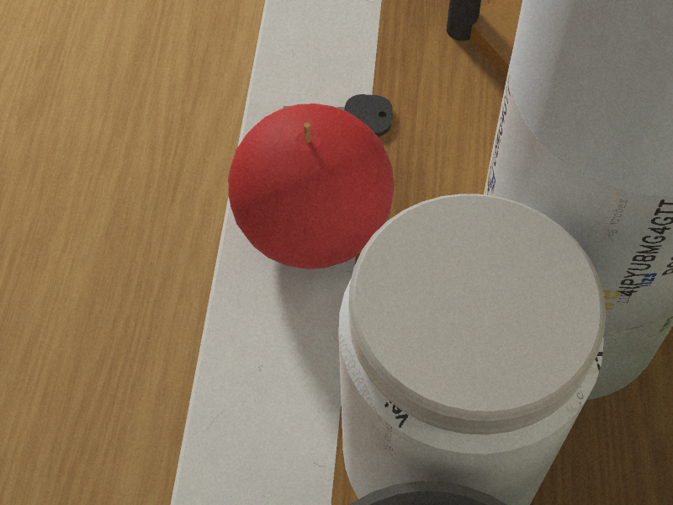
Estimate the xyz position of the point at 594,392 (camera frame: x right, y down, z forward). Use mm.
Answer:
(108, 59, 404)

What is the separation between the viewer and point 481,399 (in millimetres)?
266

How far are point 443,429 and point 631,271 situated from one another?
0.088 metres

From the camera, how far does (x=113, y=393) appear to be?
110.6cm

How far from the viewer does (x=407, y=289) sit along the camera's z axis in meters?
0.284

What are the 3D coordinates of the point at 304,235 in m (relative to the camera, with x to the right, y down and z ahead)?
(-0.013, -0.007, 0.399)

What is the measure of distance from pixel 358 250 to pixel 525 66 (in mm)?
155

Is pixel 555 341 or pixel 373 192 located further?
pixel 373 192

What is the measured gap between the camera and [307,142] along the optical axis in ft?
1.307

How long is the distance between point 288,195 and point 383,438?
0.129 meters

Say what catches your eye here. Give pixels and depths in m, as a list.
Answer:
- jar [466,348]: 0.274 m

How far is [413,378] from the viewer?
27.0cm

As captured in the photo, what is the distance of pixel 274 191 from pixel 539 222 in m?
0.134

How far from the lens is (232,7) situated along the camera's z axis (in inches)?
55.60

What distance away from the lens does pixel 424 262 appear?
0.948ft

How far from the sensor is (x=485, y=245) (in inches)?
11.47

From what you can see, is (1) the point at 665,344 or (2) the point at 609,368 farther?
(1) the point at 665,344

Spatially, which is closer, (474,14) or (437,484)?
(437,484)
